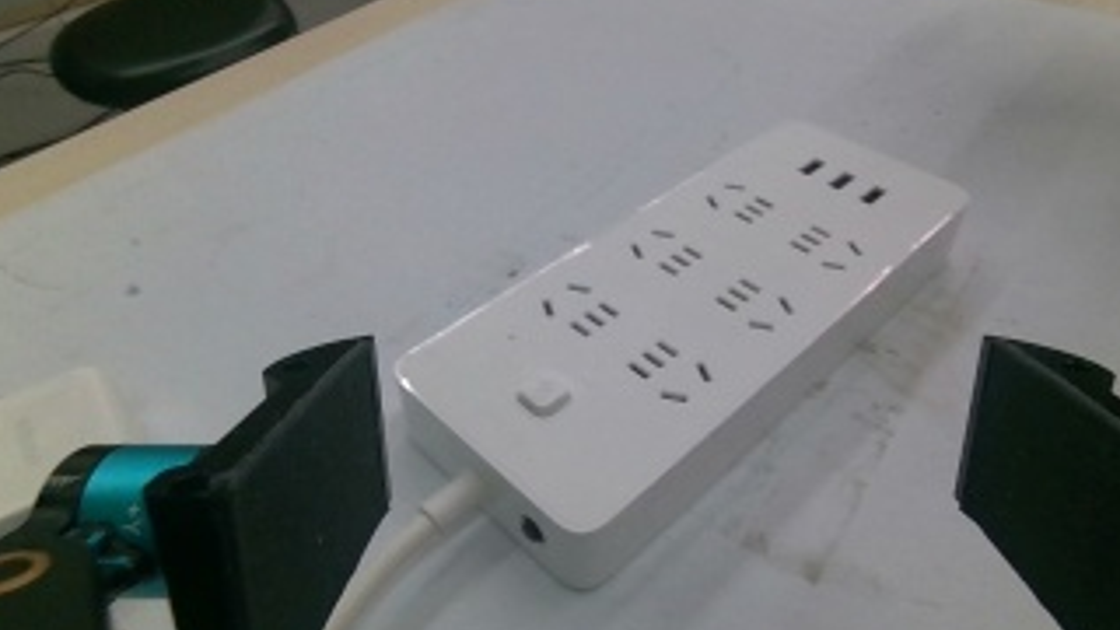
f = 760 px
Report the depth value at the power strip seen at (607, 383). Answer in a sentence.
From where the picture was taken, the power strip seen at (607, 383) is about 8.8 inches away.
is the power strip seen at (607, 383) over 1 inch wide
yes
